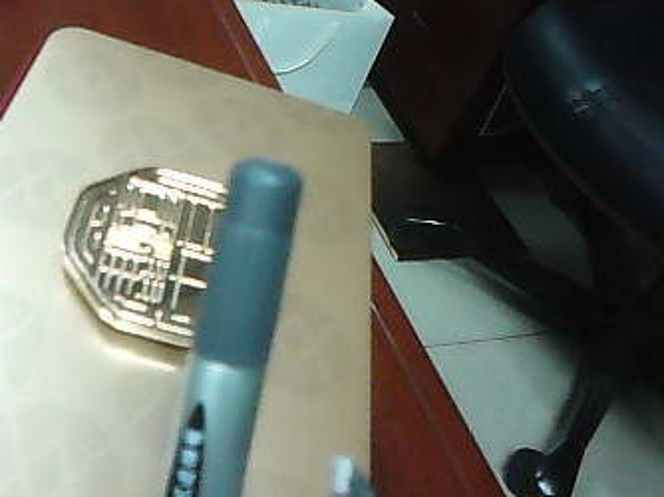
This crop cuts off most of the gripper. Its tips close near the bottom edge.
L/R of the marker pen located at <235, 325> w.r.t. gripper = Right.
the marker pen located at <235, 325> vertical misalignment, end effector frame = Up by 0.013 meters.
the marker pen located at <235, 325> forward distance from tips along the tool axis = 0.010 meters.
